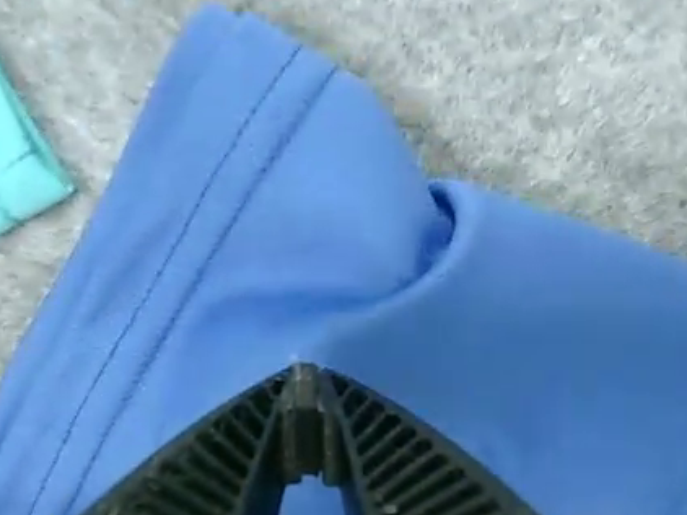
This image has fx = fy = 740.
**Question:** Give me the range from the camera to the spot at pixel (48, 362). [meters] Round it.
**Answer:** ~0.15m.

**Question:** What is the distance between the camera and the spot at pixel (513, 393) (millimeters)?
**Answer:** ~156mm.

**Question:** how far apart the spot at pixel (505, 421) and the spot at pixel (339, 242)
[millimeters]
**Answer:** ~54mm.

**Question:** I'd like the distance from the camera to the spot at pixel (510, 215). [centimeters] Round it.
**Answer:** ~14cm.

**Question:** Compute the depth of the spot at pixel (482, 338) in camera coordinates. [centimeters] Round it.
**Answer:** ~15cm.

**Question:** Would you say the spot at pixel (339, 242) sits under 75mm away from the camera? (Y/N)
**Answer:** N.

